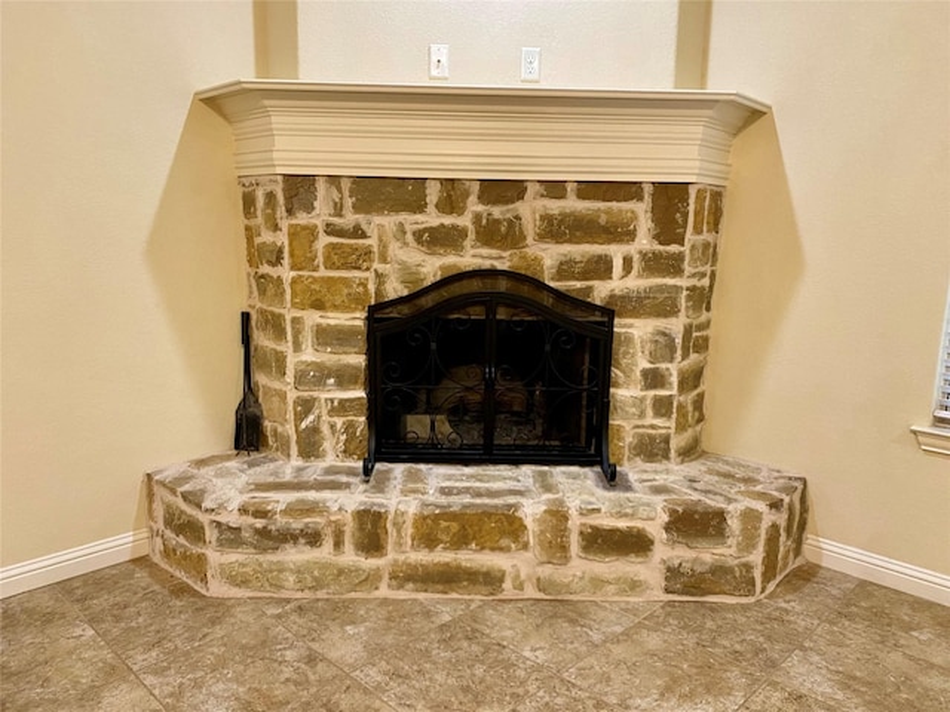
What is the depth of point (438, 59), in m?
2.41
